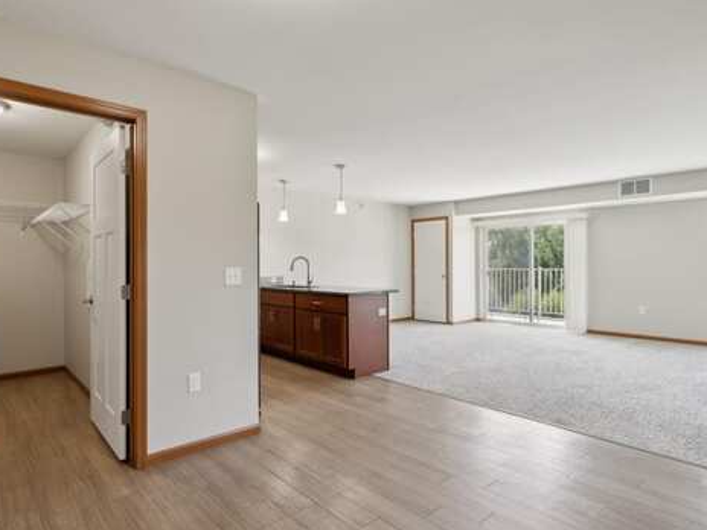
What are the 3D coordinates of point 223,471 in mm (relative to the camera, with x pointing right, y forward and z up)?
(-770, 2489, -1211)

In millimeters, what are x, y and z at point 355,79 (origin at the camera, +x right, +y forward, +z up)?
(8, 2939, 1261)

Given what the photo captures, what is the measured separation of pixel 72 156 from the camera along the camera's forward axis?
14.1ft

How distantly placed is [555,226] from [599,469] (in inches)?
252

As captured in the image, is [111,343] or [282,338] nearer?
[111,343]

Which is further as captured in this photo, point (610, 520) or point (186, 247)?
point (186, 247)

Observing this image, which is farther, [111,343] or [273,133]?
[273,133]

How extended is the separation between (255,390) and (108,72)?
2228mm

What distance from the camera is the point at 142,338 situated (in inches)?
98.3

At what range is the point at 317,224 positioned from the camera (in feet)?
24.7

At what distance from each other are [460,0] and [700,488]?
283 centimetres

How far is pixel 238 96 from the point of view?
9.76ft

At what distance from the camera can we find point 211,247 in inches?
111

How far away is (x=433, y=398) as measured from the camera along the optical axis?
155 inches

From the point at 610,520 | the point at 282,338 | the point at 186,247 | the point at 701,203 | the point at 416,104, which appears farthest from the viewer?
the point at 701,203

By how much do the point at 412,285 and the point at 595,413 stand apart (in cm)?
581

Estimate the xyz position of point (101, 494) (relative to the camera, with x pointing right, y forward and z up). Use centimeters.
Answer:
(-134, 221, -122)

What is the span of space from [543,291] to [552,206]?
189 centimetres

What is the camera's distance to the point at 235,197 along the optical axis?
293cm

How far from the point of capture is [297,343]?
5.19 meters

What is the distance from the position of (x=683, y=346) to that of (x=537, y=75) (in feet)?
18.3

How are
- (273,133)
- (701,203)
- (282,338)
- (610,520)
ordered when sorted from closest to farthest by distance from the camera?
(610,520)
(273,133)
(282,338)
(701,203)

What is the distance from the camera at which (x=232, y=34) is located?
228 centimetres
